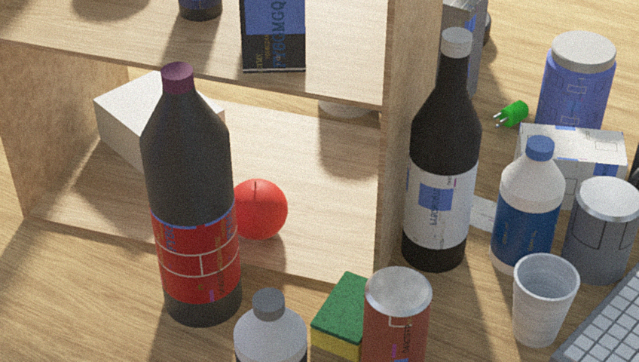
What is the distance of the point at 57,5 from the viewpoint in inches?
40.57

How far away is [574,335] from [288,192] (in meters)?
0.393

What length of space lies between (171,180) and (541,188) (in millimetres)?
397

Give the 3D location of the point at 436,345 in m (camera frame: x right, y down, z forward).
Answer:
(0.127, 0.177, 1.016)

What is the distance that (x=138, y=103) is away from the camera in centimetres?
122.3

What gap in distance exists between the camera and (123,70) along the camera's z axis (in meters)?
1.340

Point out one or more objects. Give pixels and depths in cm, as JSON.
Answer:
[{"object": "can", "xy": [601, 229], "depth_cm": 102.0}]

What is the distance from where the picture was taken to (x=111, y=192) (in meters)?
1.191

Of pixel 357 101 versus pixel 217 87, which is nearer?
pixel 357 101

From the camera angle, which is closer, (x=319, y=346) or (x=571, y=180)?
(x=319, y=346)

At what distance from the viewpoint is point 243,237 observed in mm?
1130

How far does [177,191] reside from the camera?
90.1cm

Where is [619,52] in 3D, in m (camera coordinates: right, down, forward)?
(0.461, -0.198, 1.446)

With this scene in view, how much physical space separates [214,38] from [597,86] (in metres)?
0.516

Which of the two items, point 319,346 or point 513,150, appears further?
point 513,150

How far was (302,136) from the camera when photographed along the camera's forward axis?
1278 millimetres

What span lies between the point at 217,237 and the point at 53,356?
0.227 m

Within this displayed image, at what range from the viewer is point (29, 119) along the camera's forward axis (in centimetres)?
111.9
